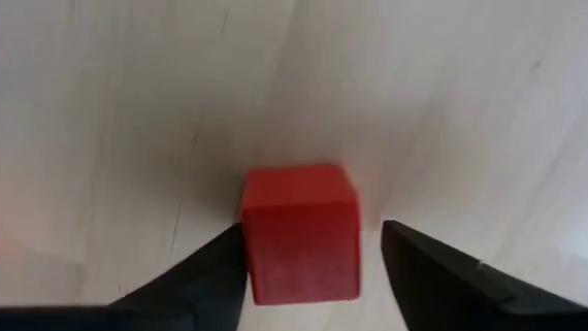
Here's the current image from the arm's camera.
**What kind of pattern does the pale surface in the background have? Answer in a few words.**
Faint streaks like wood grain

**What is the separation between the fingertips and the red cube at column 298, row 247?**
2.6 centimeters

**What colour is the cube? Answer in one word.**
Red

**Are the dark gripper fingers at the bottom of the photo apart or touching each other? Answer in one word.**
Apart

